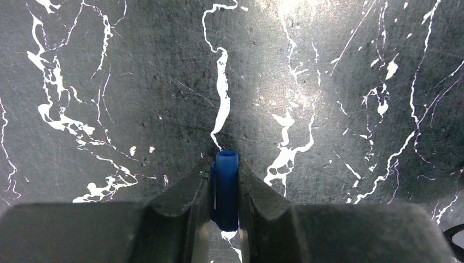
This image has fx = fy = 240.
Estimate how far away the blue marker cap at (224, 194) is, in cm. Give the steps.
True span ≈ 4.0 cm
Edges: (224, 150), (224, 230)
Span in the image = 230 − 150 = 80 px
Depth = focal length × true span ÷ span in the image = 240 × 4.0 ÷ 80 = 12.0 cm
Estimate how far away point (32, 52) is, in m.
0.119
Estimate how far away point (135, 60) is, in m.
0.121
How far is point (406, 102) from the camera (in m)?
0.134
